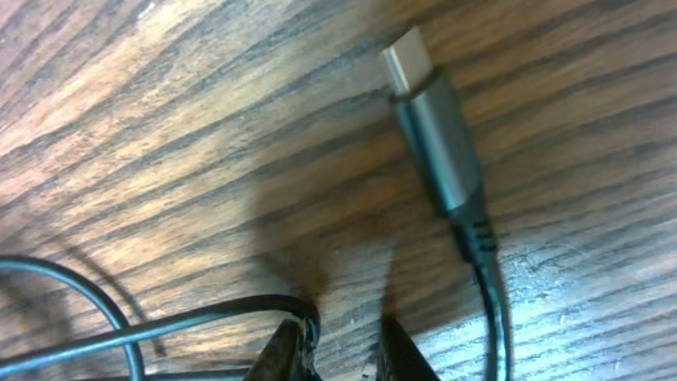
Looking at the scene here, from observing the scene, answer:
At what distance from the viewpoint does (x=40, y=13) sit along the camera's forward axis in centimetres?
8.3

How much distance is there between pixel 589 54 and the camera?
6.5cm

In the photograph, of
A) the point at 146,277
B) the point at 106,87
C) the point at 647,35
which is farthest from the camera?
the point at 146,277

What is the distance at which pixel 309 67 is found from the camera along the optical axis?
0.249 feet

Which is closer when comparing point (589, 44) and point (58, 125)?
point (589, 44)

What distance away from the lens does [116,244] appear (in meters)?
0.105

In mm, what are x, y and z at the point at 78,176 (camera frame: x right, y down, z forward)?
(-60, -3, 99)

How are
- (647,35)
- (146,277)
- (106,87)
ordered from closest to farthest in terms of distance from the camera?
(647,35) < (106,87) < (146,277)

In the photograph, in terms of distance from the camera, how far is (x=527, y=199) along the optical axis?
0.077 metres

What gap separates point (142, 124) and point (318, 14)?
4.4 centimetres

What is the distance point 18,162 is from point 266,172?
0.062 meters

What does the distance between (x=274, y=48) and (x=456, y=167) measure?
0.039m

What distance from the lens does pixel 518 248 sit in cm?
8.2

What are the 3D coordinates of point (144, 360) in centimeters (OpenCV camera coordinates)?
(-5.6, 4.9, 12.2)

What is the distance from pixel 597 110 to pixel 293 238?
2.49 inches

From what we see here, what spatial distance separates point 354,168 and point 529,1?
4.1 cm

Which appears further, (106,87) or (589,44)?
(106,87)

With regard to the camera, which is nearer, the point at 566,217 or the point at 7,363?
the point at 566,217

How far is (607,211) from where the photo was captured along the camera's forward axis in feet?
0.246

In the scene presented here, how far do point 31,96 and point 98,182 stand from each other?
0.022 metres

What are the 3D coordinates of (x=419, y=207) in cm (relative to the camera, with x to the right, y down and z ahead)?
(1.6, 0.3, 8.3)

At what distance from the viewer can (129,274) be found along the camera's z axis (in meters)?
0.108

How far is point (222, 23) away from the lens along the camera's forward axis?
0.076m
